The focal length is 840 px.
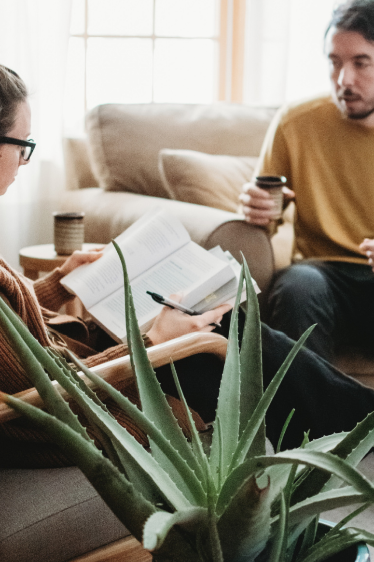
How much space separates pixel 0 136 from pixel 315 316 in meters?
1.02

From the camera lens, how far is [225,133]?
287 centimetres

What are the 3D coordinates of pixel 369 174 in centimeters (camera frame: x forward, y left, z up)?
(238, -52, 30)

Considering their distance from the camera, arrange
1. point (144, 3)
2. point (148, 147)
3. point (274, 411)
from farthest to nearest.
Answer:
point (144, 3)
point (148, 147)
point (274, 411)

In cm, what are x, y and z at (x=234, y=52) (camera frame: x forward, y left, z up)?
(372, -21, 100)

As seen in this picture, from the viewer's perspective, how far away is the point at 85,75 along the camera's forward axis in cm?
351

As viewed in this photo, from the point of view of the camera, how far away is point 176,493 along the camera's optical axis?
1.05 metres

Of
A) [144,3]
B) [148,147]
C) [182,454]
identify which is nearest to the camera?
[182,454]

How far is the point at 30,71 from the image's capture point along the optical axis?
303cm

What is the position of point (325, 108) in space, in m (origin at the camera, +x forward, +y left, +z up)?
(2.46, -0.41, 0.50)

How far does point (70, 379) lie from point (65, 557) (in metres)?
0.36

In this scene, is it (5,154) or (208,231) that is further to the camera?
(208,231)

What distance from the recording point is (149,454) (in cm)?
108

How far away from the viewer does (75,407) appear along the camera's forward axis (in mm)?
1394

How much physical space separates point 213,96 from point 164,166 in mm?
1287

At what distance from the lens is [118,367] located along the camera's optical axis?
1.30 meters

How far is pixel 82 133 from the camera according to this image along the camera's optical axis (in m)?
3.30

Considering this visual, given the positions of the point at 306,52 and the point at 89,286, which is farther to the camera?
the point at 306,52

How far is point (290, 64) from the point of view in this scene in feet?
11.9

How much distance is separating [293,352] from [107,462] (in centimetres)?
27

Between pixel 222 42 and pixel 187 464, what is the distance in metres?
2.96

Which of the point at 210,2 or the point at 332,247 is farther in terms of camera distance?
the point at 210,2

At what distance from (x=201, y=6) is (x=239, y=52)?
25 cm
